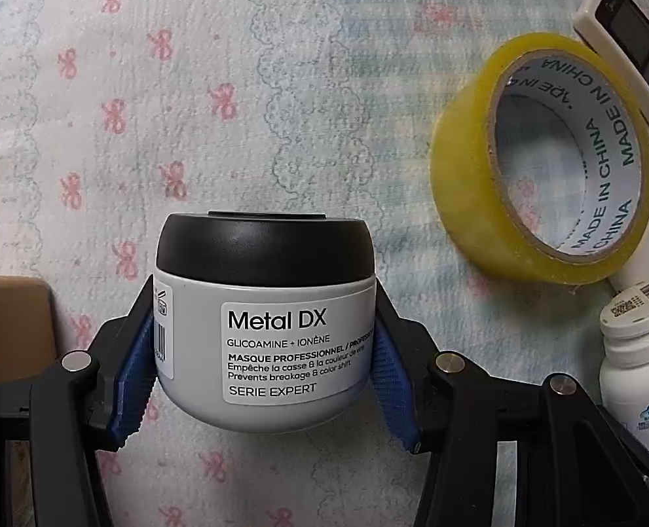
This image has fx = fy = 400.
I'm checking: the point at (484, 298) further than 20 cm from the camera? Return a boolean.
False
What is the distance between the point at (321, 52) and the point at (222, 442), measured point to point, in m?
About 0.165 m apart.
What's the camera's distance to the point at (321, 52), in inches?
I'd estimate 5.9 in.
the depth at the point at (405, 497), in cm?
It's about 15.6 cm away.
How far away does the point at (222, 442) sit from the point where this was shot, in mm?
149 mm or so.
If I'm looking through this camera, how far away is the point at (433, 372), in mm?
Somewhere near 84 mm.
